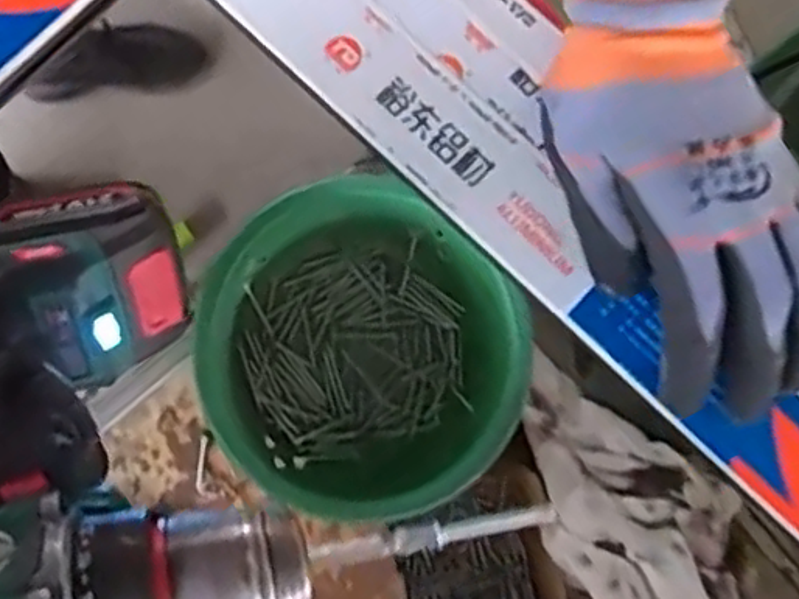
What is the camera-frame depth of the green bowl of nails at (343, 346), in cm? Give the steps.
Edges: (362, 172), (362, 522)
Real span parallel to the image plane ≈ 24.0 cm
Span in pixels = 522 − 172 = 350 px
Focal length ≈ 890 px
Depth = focal length × real span / span in pixels = 890 × 24.0 / 350 = 61.0 cm
